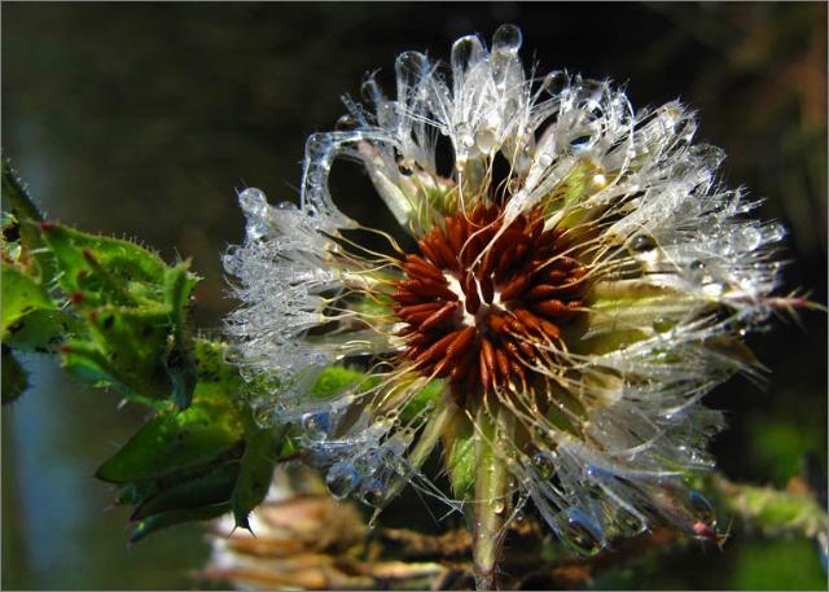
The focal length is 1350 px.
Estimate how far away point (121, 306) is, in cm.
6.1
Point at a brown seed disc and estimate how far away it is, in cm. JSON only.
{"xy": [487, 298], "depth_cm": 6.6}
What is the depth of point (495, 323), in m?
0.066
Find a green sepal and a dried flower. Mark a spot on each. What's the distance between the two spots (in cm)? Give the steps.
Green sepal: at (176, 442), depth ≈ 6.4 cm
Dried flower: at (509, 297), depth ≈ 6.6 cm
Gap in the image plane ≈ 1.7 cm
Depth gap = 6.6 − 6.4 = 0.2 cm
Straight-line distance = √(gap in the image plane² + depth gap²) = √(1.7² + 0.2²) = 1.7 cm
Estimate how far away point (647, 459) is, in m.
0.061
